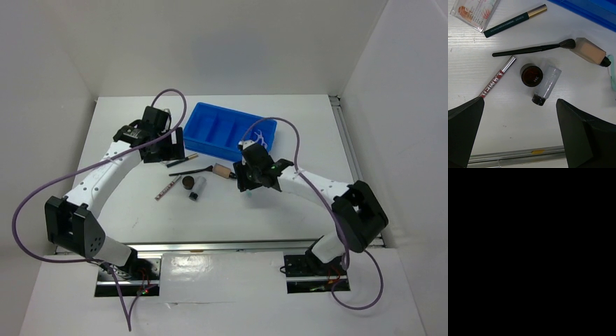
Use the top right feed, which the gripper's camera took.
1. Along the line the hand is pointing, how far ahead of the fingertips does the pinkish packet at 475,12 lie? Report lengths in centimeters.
17.6
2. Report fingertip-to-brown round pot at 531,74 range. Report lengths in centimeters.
13.9
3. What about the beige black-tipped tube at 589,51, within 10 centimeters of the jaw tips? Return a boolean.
false
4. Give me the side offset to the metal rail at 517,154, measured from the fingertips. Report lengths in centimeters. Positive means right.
-1.3
